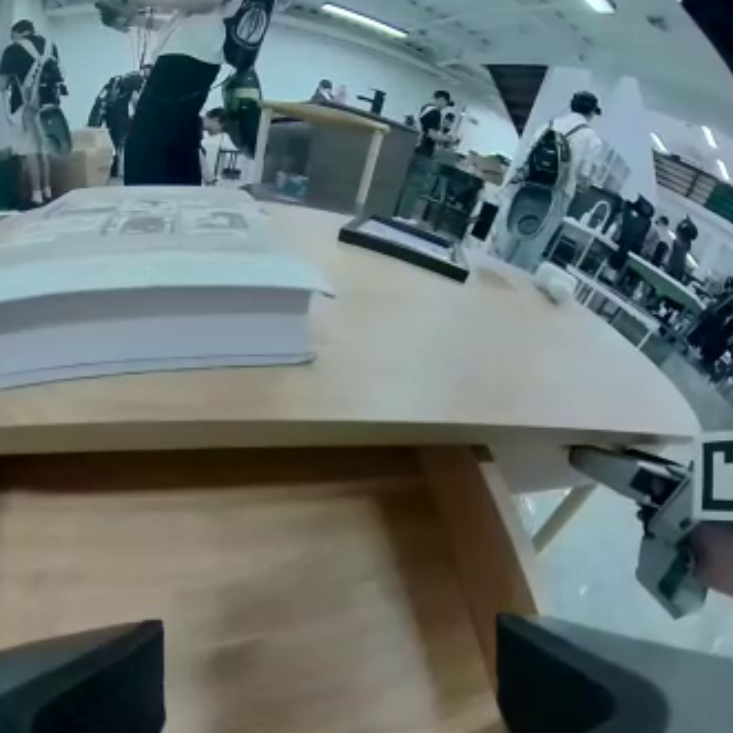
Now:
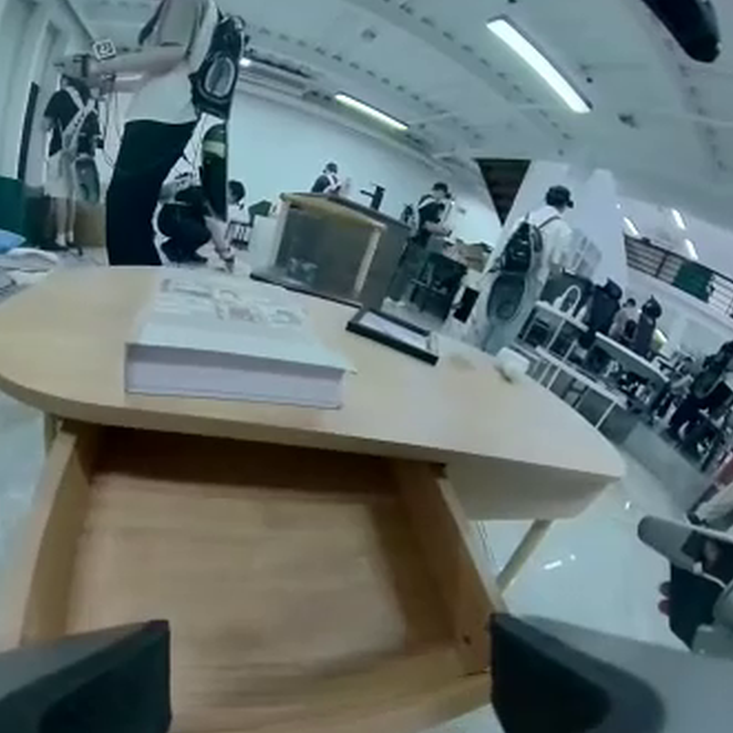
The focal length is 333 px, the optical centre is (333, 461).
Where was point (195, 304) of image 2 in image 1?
[78, 225]
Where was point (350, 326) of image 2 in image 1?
[345, 235]
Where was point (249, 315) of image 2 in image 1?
[157, 224]
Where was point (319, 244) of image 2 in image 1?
[312, 156]
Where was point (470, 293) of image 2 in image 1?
[489, 208]
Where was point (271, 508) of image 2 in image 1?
[230, 518]
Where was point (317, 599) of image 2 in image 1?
[300, 657]
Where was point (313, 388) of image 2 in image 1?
[259, 332]
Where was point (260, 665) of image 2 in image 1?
out of view
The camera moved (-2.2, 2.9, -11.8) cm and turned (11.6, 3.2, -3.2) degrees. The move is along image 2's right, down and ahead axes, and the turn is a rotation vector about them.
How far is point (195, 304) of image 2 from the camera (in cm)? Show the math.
In image 1: (78, 225)
Lens distortion: too large to triangulate
Estimated depth: about 27.4 cm
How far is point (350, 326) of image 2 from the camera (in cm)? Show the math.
In image 1: (345, 235)
Lens distortion: too large to triangulate
Estimated depth: about 49.1 cm
